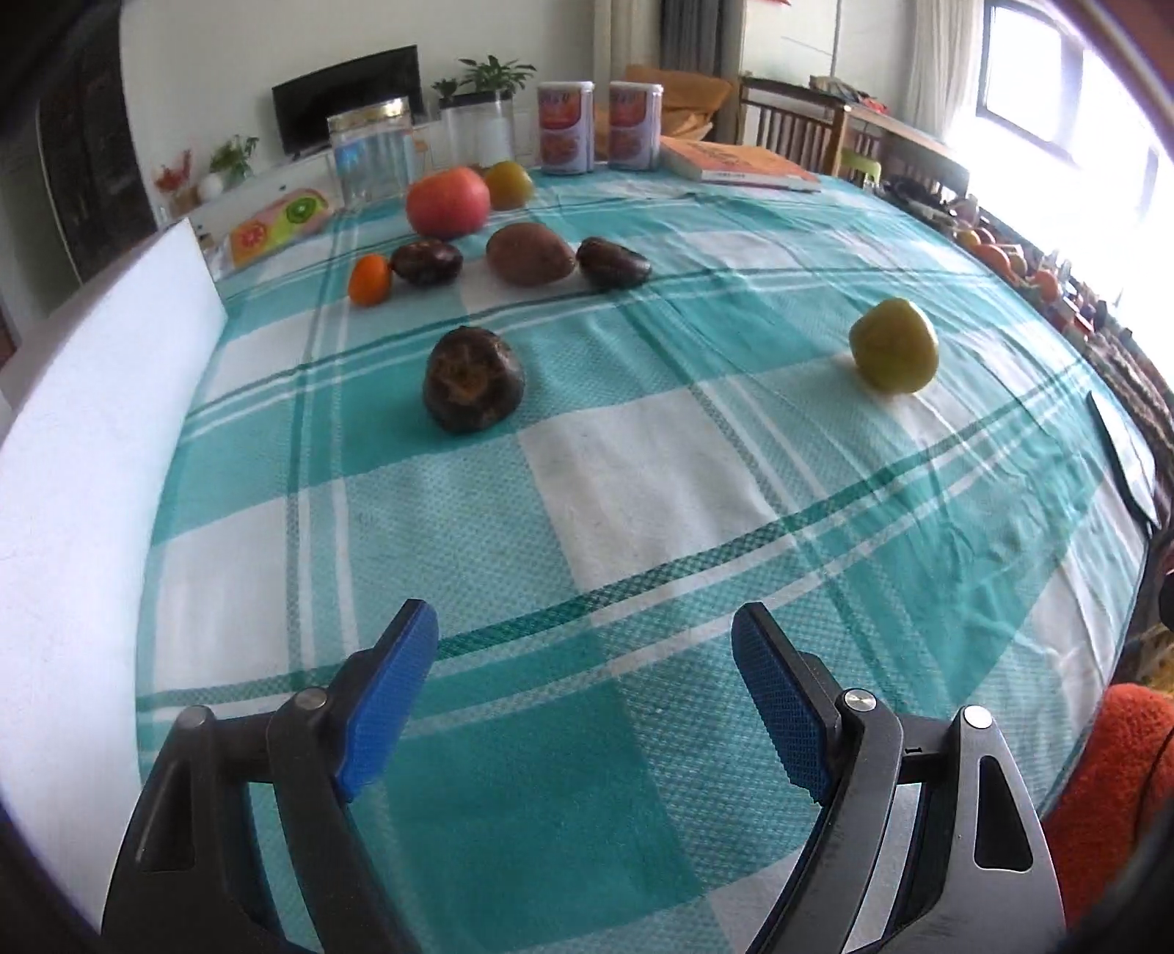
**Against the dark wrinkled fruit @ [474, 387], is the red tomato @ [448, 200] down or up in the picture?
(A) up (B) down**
A

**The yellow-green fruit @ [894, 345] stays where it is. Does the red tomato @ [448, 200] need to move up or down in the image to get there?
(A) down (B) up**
A

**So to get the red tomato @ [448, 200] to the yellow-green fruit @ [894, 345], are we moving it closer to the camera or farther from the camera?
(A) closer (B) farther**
A

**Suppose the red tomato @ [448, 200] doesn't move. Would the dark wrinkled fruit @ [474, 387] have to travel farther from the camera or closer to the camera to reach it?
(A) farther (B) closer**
A

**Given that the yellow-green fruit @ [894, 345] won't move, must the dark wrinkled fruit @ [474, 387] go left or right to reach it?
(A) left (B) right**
B

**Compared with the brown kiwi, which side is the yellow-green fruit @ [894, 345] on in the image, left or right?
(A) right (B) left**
A

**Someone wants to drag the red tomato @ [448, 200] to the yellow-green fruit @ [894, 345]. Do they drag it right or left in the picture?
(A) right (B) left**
A

